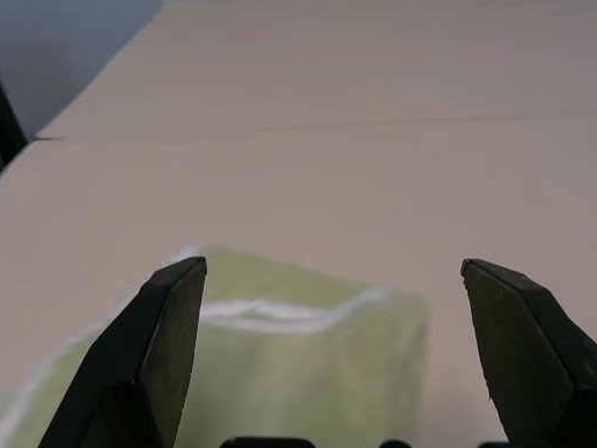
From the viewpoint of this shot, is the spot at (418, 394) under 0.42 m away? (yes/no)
yes
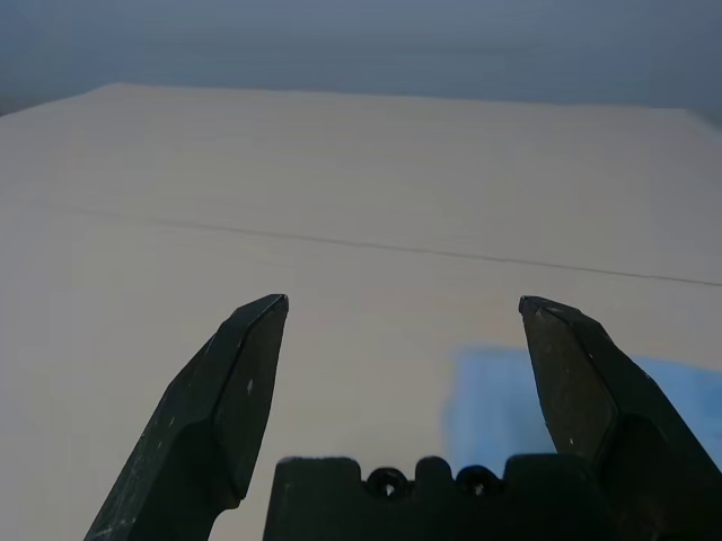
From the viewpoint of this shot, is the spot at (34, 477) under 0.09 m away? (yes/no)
no
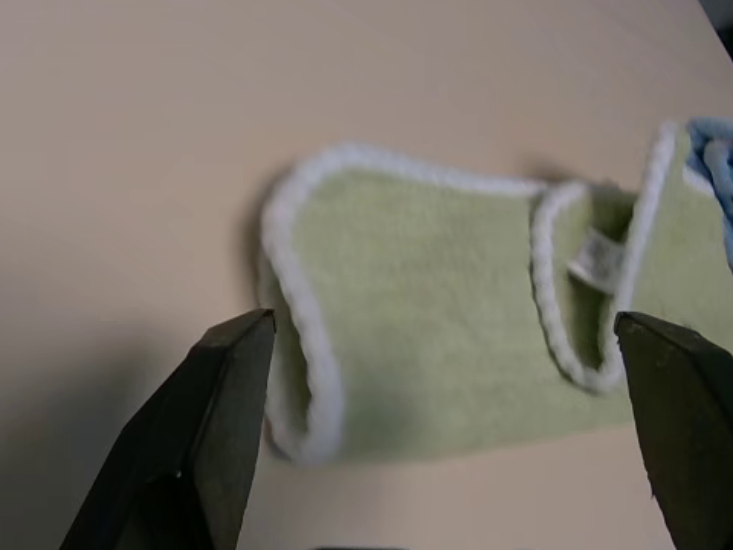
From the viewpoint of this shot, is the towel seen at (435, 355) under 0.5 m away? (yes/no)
yes
